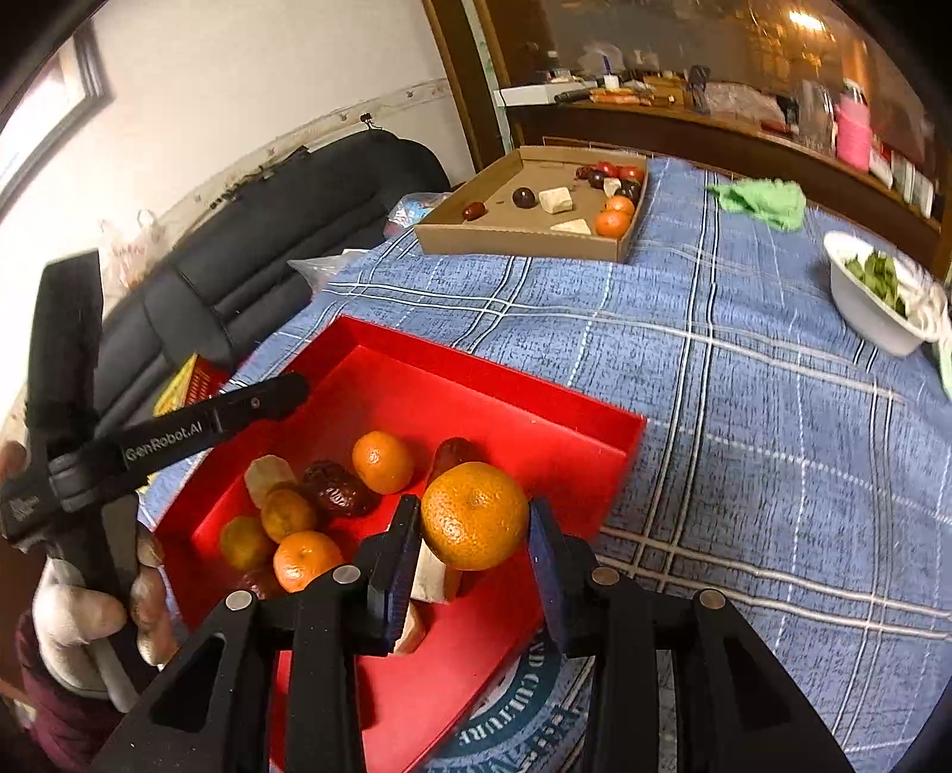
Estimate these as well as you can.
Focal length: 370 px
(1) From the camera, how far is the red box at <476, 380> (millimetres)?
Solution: About 219 mm.
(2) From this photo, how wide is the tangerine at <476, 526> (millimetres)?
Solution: roughly 33 mm
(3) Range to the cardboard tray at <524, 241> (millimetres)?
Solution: Roughly 291 mm.
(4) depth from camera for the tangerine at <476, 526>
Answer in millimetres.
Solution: 101 mm from the camera.
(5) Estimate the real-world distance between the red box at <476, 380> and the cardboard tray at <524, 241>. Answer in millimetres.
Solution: About 154 mm, straight-line.
